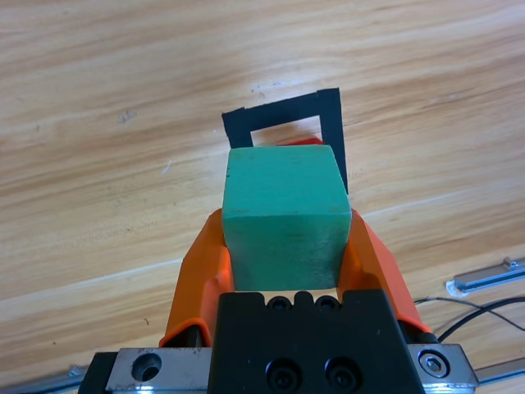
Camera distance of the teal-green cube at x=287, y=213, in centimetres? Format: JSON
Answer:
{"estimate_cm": 10.1}
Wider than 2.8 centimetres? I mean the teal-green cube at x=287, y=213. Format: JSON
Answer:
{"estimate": true}
